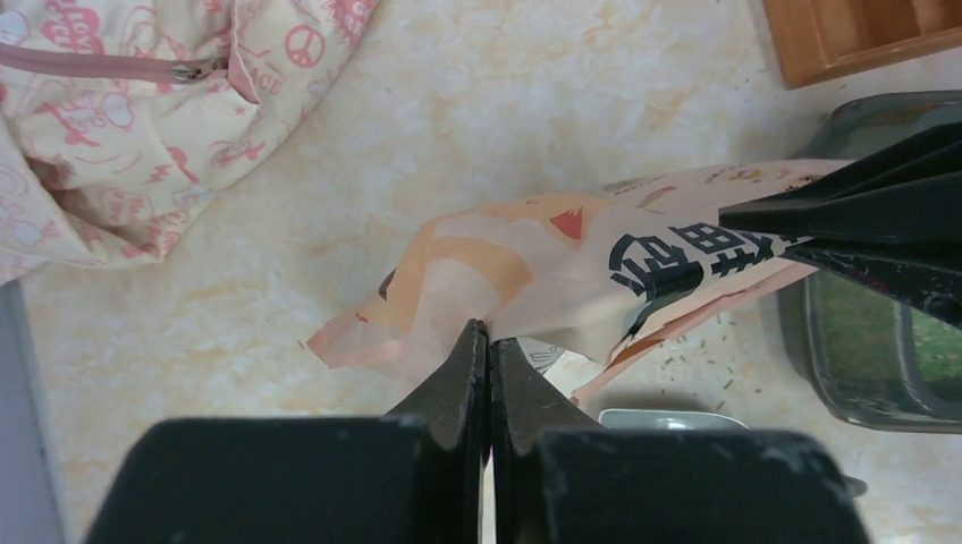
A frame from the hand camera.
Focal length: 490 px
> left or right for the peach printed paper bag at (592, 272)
Right
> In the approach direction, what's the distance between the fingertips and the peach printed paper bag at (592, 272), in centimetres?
1.2 cm
